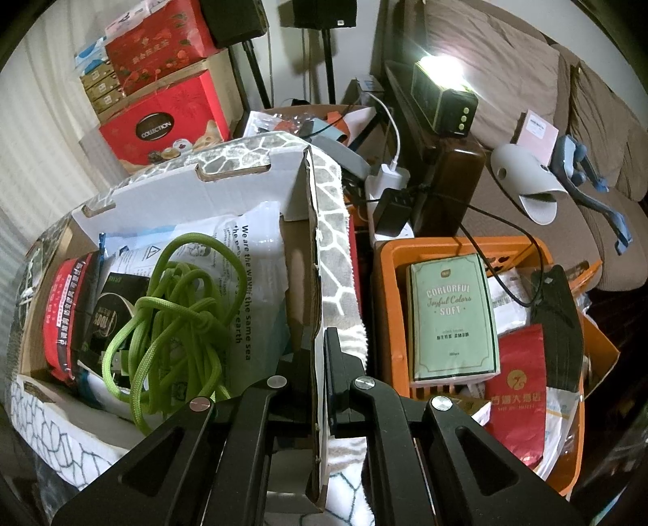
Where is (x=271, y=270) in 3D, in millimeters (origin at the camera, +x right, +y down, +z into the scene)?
(-30, 1, 163)

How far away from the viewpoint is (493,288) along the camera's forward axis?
0.256 meters

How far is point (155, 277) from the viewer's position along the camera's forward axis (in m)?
0.118

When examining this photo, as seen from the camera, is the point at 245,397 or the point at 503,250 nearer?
the point at 245,397

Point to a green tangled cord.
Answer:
(170, 319)

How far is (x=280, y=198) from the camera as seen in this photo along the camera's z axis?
0.561ft

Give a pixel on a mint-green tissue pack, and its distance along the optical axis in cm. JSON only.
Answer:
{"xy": [452, 316], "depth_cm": 20.6}

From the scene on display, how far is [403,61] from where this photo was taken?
558 mm

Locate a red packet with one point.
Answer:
(67, 311)

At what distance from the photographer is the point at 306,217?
0.185m

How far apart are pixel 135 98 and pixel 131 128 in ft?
0.352

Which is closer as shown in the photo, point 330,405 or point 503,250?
point 330,405

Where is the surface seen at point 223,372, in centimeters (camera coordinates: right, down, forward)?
(-5.3, 5.9, 12.6)

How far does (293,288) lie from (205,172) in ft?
0.623

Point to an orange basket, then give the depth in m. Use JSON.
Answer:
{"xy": [386, 291], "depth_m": 0.230}

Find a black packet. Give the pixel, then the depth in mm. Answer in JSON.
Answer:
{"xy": [115, 307], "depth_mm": 122}

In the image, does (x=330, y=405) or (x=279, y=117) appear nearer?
(x=330, y=405)

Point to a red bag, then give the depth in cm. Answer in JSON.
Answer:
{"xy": [516, 388], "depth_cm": 17.6}

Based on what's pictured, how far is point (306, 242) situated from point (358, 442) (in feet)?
0.452

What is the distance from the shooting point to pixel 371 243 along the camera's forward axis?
0.395 meters

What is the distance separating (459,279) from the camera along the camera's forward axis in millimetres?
220

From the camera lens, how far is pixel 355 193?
0.472m

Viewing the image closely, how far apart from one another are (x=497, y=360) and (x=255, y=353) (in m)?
0.199
